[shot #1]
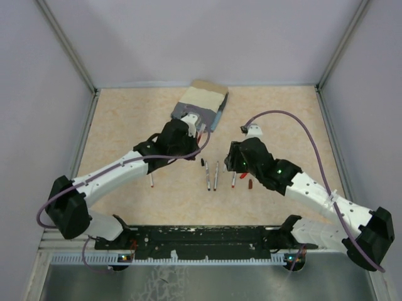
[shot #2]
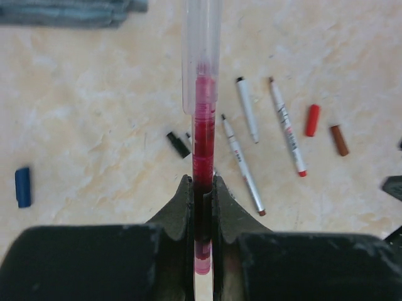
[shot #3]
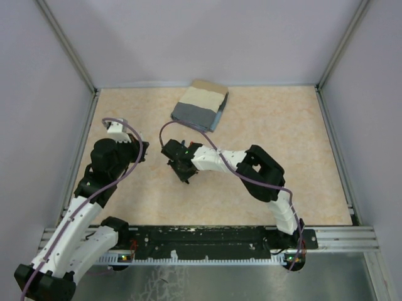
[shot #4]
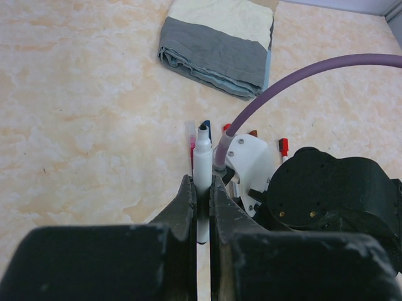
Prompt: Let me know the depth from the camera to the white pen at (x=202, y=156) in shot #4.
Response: 10.9 cm

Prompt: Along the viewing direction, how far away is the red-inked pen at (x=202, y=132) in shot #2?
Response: 10.0 cm

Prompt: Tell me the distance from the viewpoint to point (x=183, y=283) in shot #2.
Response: 7.3 cm

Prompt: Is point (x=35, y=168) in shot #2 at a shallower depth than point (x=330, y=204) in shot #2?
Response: yes

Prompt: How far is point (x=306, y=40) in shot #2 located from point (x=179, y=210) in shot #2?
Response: 32.7 cm

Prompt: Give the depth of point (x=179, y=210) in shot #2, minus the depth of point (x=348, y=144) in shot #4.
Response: -40.9 cm

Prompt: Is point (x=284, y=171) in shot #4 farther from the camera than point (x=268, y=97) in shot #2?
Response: no

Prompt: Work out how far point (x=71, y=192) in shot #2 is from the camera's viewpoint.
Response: 26.9 cm

